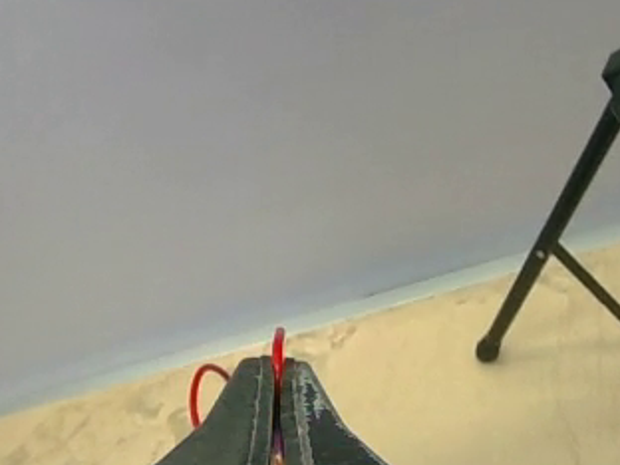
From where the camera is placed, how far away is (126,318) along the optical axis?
0.763 meters

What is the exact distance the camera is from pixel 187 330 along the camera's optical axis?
0.775 meters

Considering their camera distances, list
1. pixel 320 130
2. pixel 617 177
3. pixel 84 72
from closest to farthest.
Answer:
pixel 84 72 < pixel 320 130 < pixel 617 177

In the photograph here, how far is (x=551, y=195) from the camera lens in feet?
2.327

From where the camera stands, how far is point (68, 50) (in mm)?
591

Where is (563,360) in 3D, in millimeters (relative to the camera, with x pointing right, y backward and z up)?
(203, -626, -103)

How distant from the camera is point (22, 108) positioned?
2.020 feet

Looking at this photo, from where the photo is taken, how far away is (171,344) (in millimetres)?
776

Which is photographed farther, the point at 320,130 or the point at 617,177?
the point at 617,177

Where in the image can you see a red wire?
(279, 340)

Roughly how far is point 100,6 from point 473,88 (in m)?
0.294

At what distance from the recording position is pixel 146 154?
0.651 meters

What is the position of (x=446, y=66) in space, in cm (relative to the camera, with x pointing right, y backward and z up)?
(10.6, -62.4, 12.9)

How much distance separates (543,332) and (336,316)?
0.190 metres

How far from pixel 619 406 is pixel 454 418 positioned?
0.404 ft

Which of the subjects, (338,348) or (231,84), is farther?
(338,348)

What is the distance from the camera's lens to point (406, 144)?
0.664m

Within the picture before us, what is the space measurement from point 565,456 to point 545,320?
0.424ft
